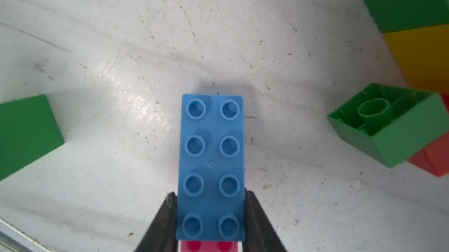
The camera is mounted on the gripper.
(1) If your gaze crosses the photo side to side and lands on the green brick at (x=391, y=120) later than the blue brick at (x=210, y=172), which edge is it heading toward, right or left?
Solution: right
(2) If the image were flipped left-to-right, on which side of the blue brick at (x=210, y=172) would the green brick at (x=391, y=120) be, right or left?
Solution: left
(3) When handing tools across in bottom-to-top image order, which of the green brick at (x=391, y=120) or the blue brick at (x=210, y=172) passes over first?
Solution: the blue brick
